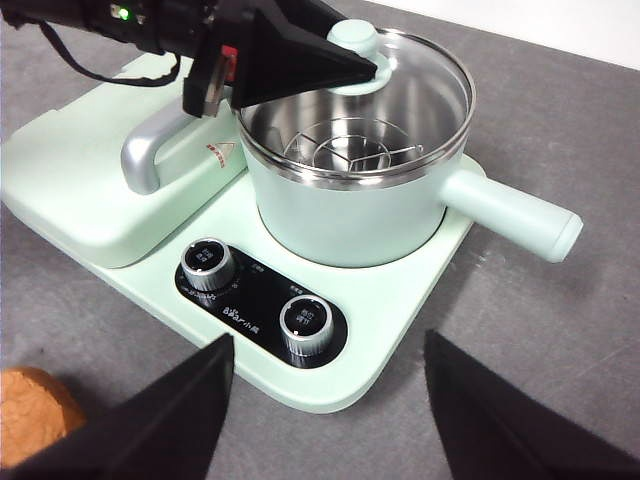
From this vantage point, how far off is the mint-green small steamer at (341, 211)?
About 276 mm.

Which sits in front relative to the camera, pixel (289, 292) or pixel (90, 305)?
Pixel (289, 292).

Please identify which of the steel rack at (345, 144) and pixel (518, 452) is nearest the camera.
Pixel (518, 452).

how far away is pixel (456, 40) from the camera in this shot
About 625 mm.

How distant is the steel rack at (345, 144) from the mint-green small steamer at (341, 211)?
About 106 mm.

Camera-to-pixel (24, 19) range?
About 255 mm.

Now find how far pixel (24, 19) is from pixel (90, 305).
About 218 mm.

